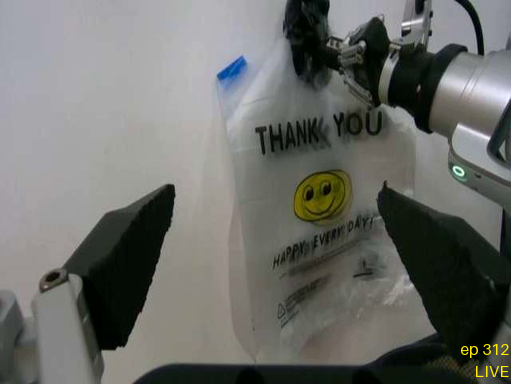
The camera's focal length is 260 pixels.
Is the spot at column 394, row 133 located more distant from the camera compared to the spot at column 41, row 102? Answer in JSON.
{"answer": true}

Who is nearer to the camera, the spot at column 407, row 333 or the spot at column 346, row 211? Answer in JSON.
{"answer": "spot at column 346, row 211"}

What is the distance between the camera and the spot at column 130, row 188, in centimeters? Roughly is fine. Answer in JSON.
{"answer_cm": 40}

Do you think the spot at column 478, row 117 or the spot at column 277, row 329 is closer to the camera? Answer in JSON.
{"answer": "spot at column 478, row 117"}

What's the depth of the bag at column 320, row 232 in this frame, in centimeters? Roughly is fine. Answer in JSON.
{"answer_cm": 44}

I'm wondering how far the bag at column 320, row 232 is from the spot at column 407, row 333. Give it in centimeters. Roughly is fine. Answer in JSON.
{"answer_cm": 35}

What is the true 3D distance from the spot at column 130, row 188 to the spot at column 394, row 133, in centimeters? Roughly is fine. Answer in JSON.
{"answer_cm": 43}

